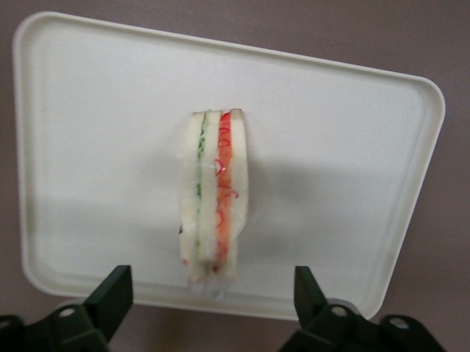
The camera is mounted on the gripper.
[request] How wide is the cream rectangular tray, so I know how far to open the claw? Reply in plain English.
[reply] 27.4 centimeters
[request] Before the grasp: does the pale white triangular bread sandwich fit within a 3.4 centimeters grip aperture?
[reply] No.
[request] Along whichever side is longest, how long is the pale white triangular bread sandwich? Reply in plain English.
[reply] 14.6 centimeters.
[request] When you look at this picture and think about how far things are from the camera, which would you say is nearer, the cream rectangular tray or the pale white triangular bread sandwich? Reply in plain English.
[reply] the pale white triangular bread sandwich
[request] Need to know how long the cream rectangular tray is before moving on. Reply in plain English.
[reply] I'd say 38.7 centimeters.
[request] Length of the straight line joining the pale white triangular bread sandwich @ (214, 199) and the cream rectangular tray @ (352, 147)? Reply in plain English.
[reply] About 15.5 centimeters apart.
